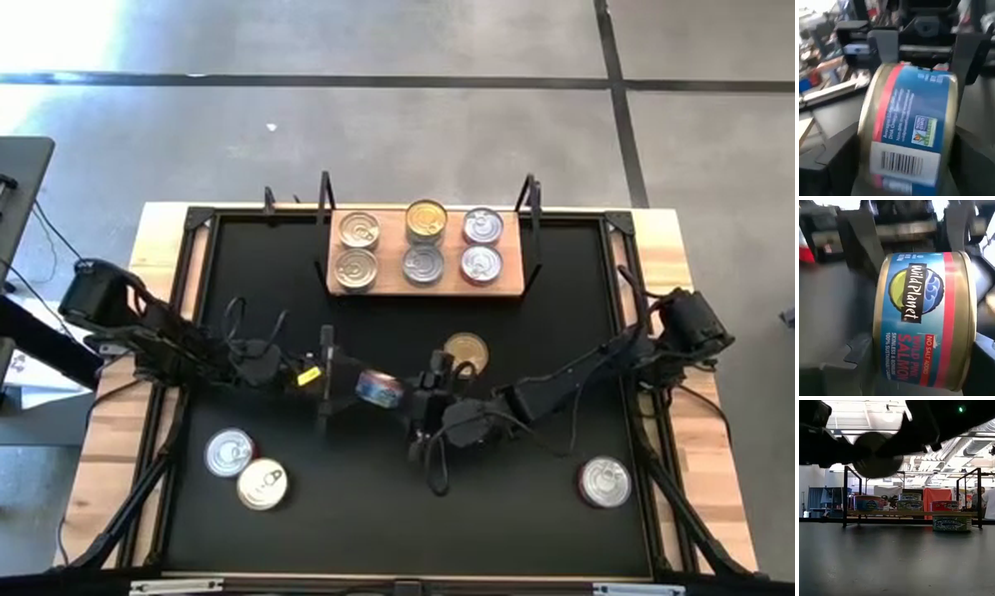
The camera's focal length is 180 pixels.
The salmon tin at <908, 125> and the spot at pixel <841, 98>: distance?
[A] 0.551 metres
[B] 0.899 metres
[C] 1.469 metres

[A]

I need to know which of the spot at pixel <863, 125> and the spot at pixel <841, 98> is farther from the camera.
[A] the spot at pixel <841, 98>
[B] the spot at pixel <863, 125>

[A]

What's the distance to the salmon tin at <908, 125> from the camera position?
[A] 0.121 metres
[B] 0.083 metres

[B]

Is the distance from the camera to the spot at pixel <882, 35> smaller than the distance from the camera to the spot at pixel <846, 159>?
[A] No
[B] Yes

[A]

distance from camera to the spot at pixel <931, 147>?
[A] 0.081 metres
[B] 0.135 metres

[A]

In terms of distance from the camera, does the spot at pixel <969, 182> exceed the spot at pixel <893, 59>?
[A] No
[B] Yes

[A]

